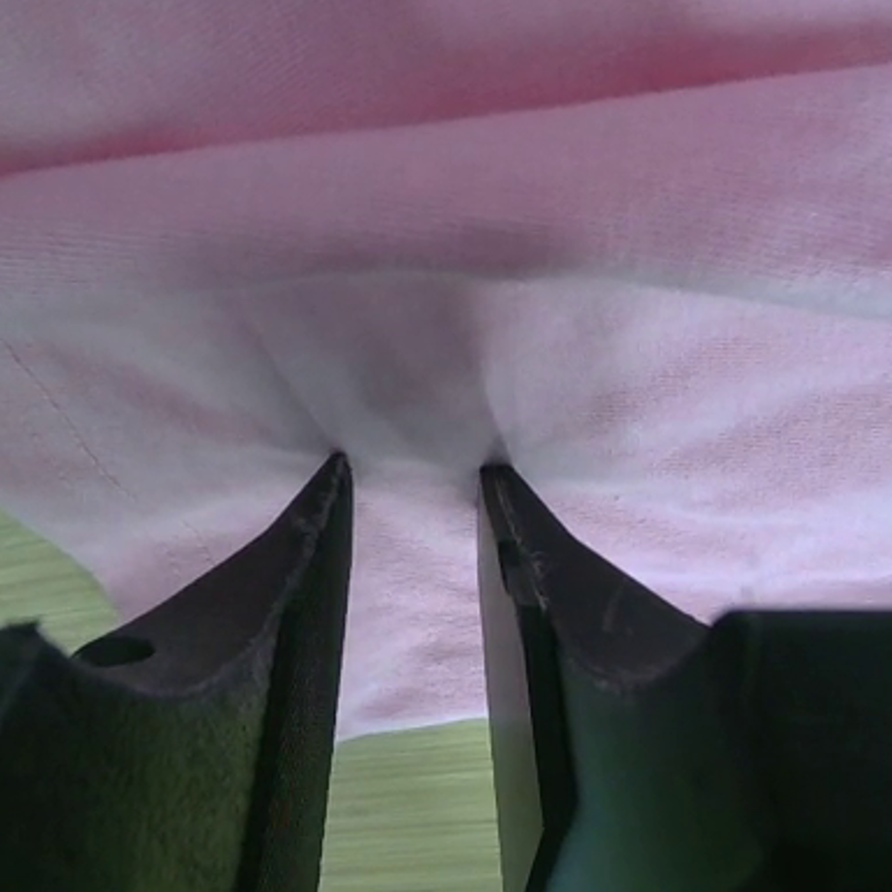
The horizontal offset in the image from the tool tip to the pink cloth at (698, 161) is 3.5 centimetres to the right.
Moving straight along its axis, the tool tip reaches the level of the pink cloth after 0.8 centimetres.
